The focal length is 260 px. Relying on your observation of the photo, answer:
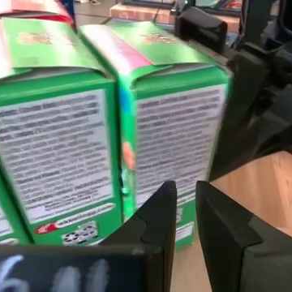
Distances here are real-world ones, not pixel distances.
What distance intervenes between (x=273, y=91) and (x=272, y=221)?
0.835ft

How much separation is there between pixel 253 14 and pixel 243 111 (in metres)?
0.325

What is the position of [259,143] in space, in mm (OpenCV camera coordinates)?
(70, -2, 156)

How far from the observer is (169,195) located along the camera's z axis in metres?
0.088

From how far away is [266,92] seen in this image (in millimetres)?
172

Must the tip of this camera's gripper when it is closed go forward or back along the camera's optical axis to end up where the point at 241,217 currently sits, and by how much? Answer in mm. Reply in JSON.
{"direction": "back", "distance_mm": 37}

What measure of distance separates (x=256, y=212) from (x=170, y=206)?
339 mm

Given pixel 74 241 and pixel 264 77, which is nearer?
pixel 74 241

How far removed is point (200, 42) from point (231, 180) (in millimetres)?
279

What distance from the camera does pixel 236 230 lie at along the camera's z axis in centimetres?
6.4

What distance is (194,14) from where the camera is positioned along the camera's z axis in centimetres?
19.2

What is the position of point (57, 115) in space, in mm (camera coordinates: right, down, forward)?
(-29, -10, 89)

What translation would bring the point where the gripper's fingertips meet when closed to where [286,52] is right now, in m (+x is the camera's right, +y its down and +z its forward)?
(0.072, -0.080, 0.053)

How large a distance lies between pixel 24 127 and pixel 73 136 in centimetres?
1.6

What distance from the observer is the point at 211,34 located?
0.185m

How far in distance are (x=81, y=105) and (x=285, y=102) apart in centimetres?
12.5

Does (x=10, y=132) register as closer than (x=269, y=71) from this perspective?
Yes

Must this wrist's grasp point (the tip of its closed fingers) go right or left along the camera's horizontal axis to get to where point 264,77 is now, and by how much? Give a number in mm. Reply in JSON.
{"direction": "right", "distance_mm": 56}

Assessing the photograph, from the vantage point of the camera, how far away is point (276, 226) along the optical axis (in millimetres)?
351

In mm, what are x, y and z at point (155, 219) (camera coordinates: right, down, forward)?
(3, 20, 70)

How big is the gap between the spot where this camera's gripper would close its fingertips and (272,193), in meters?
0.347

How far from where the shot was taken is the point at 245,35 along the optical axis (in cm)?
41.7

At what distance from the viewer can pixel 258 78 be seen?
161 mm

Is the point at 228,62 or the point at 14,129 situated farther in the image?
the point at 228,62

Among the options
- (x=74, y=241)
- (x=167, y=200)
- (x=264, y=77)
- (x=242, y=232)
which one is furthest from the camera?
(x=264, y=77)

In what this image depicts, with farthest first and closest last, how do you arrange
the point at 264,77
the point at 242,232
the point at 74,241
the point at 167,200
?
the point at 264,77 > the point at 74,241 > the point at 167,200 > the point at 242,232

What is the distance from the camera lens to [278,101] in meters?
0.156
